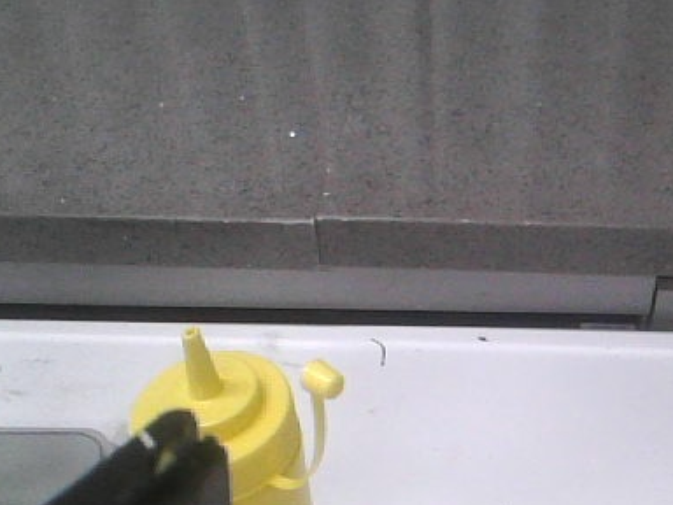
- What's the horizontal offset of the tall yellow plastic squeeze bottle at pixel x=237, y=393 from the tool tip in this view?
A: 3 inches to the right
B: 3 inches to the left
- B
- How far to go forward till I'm level with the tall yellow plastic squeeze bottle at pixel x=237, y=393?
A: 14 inches
B: 7 inches
C: 3 inches
- B
